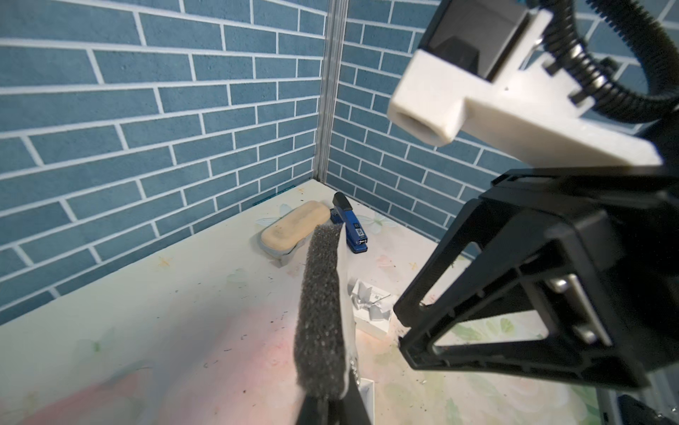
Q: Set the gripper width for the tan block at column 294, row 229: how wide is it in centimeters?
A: About 6.6 cm.
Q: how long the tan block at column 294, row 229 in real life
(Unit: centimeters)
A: Best guess, 17.3 cm.
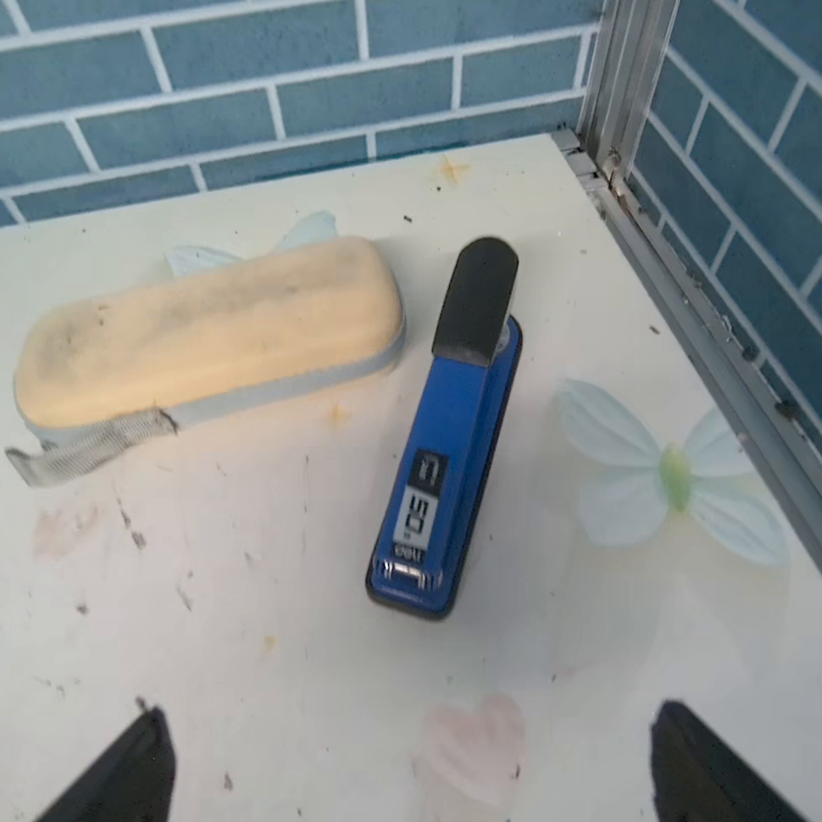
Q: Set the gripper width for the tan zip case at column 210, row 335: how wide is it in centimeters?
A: About 7.0 cm.
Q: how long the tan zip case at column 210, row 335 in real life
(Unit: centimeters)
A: Best guess, 18.0 cm.
